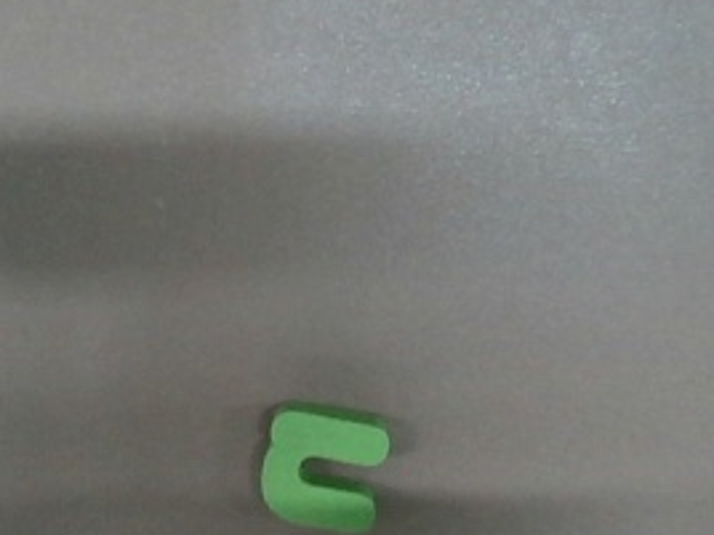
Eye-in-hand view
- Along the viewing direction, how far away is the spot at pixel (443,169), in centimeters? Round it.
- 21 centimeters
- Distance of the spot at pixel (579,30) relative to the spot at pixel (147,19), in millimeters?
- 85 millimeters
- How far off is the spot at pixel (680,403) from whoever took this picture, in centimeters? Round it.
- 22 centimeters
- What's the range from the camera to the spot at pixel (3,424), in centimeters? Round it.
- 21 centimeters
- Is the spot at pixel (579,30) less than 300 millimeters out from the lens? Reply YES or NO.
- YES
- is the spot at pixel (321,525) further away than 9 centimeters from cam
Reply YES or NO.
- YES
